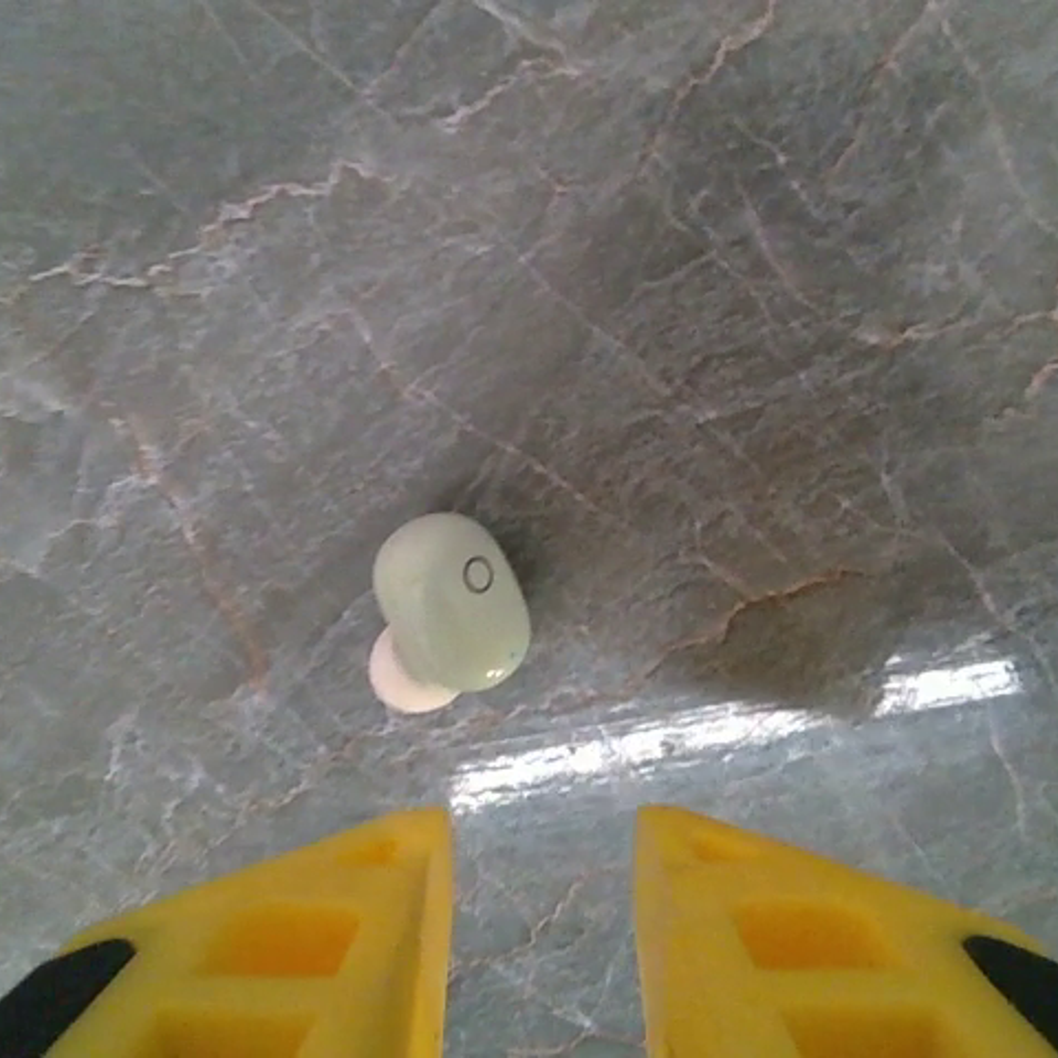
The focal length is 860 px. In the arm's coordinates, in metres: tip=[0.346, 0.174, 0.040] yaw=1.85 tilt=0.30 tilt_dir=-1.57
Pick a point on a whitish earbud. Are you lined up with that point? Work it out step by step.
Whitish earbud: pixel (450, 600)
Where the gripper would land: (590, 733)
Gap right in the picture ≈ -0.013 m
Gap up in the picture ≈ 0.024 m
Picture right, in the arm's axes = (cos(yaw), sin(yaw)) = (cos(1.85), sin(1.85)) = (-0.276, 0.961)
Picture up, in the arm's axes = (-sin(yaw), cos(yaw)) = (-0.961, -0.276)
Move = gap right * picture right + gap up * picture up = -0.013 * (-0.276, 0.961) + 0.024 * (-0.961, -0.276) = (-0.019, -0.019) m
Goal = tip + move = (0.346, 0.174) + (-0.019, -0.019) = (0.327, 0.155) m
Distance to move = sqrt((-0.019)^2 + (-0.019)^2) = 0.027 m
Lined up (within 0.02 m)? 0.027 >= 0.02, so no
